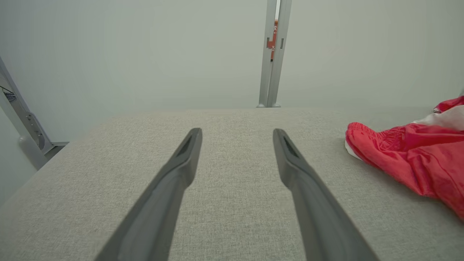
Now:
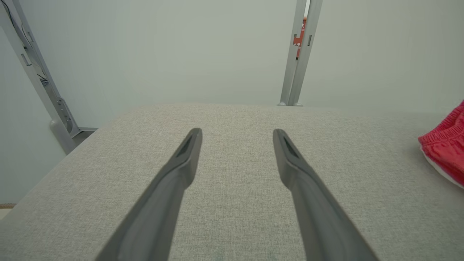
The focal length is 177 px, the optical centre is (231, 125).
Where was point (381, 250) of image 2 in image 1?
hidden
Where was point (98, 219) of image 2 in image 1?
[66, 237]
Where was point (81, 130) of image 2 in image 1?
[54, 145]
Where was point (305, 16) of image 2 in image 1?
[276, 19]
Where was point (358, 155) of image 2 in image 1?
[327, 151]
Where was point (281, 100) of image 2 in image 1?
[260, 102]
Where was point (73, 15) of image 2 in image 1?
[38, 26]
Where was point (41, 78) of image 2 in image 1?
[8, 92]
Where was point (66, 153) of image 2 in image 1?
[36, 169]
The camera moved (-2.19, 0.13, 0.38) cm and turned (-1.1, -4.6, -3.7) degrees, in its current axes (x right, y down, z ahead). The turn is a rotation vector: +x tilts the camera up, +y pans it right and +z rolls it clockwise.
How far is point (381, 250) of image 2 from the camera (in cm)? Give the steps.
Same point in image 1: hidden, so can't triangulate
Depth ≈ 16.6 cm
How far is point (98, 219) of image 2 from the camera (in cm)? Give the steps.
Same point in image 1: (66, 237)
Lens distortion: too large to triangulate
Depth ≈ 19.2 cm
